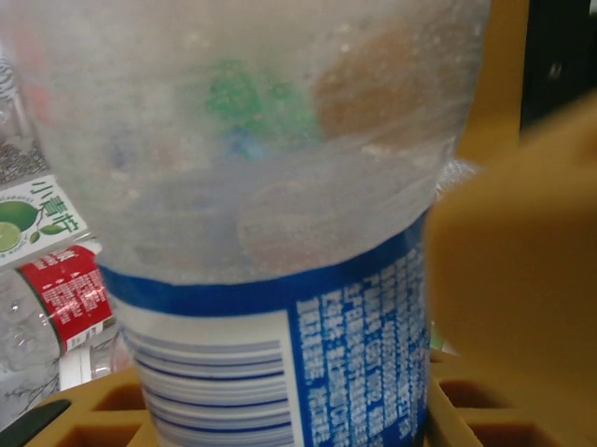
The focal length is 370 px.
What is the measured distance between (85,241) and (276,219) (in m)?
0.246

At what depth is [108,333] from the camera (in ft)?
0.837

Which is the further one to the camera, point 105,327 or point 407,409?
point 105,327

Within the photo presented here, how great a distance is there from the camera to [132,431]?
0.190 feet

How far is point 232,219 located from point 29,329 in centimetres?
22.2

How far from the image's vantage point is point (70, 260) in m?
0.229

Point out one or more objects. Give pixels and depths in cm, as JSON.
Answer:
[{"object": "blue label", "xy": [362, 358], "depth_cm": 4.9}]

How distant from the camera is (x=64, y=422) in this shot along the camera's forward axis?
5.8cm

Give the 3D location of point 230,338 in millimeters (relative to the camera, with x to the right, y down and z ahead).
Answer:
(-8, 14, 46)

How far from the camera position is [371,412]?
0.050m

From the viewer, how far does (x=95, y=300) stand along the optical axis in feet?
0.746

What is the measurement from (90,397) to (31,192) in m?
0.252

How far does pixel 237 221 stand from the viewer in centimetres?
4.9

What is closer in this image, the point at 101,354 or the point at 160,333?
the point at 160,333

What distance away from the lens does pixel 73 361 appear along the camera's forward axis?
22.7cm

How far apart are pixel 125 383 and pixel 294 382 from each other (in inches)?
1.67

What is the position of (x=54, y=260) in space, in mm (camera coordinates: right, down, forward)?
(-150, 23, 227)

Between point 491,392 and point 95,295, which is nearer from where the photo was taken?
point 491,392
